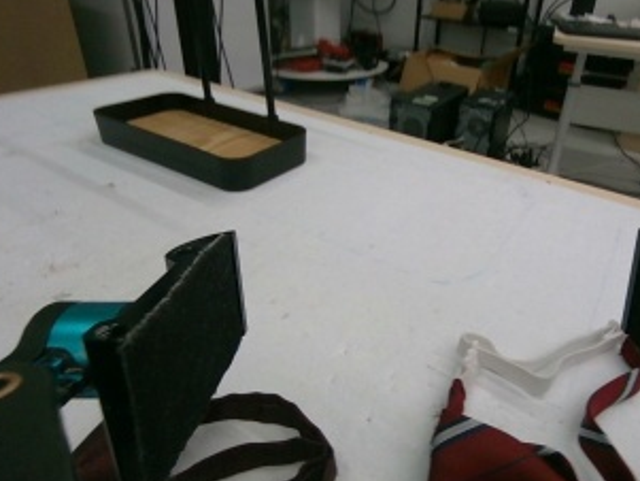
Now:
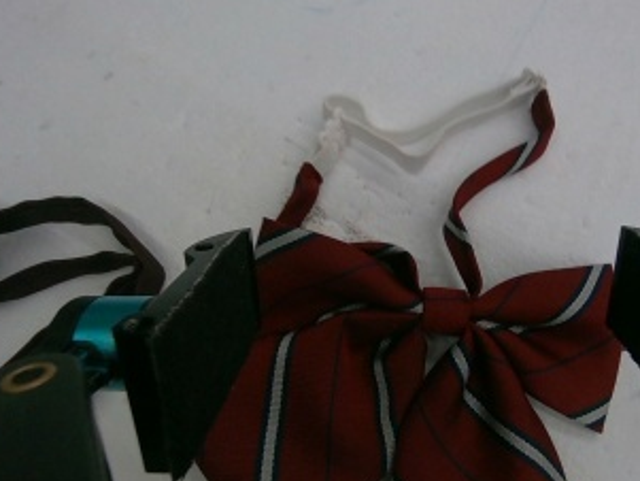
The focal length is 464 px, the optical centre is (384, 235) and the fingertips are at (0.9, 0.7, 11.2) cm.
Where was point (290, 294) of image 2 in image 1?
out of view
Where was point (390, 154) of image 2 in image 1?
[517, 380]
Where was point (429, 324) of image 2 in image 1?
out of view
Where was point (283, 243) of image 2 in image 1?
[458, 432]
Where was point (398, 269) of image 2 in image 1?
[555, 468]
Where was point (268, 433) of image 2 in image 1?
out of view
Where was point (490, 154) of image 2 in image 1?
[601, 380]
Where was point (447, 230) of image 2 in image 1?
[584, 440]
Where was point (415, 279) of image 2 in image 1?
[575, 476]
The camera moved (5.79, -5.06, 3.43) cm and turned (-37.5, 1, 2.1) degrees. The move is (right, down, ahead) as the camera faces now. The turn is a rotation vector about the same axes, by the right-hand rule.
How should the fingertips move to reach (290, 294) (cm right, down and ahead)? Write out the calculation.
Match in image 1: out of view, so can't triangulate
Depth ≈ 15.4 cm
Right of the camera = (x − centre x) × depth / focal length = (290 − 384) × 15.4 / 464 = -3.1 cm
Down from the camera = (y − centre y) × depth / focal length = (294 − 235) × 15.4 / 464 = 2.0 cm
Offset = (right, down, depth) − fingertips = (-3.1, 2.0, 15.4) − (0.9, 0.7, 11.2) = (-4.0, 1.3, 4.2) cm
Between the fingers? no
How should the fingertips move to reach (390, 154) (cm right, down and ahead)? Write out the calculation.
Match in image 1: (517, 380)
Lens distortion: small
With the camera's turn undone = (517, 380) rotated by (37.5, -1, -2.1) degrees = (510, 60)
Shift in x = 510 − 390 = 120 px
Pixels from centre = 510 − 384 = 126 px
Depth = (focal length × move right − pixels from centre × move ahead) / shift = (464 × 5.79 − 126 × 3.43) / 120 = (2686.56 − 432.18) / 120 = 2254.38 / 120 = 18.8 cm
Right of the camera = (x − centre x) × depth / focal length = (390 − 384) × 18.8 / 464 = 0.2 cm
Down from the camera = (y − centre y) × depth / focal length = (154 − 235) × 18.8 / 464 = -3.3 cm
Offset = (right, down, depth) − fingertips = (0.2, -3.3, 18.8) − (0.9, 0.7, 11.2) = (-0.7, -4.0, 7.6) cm
Between the fingers? no
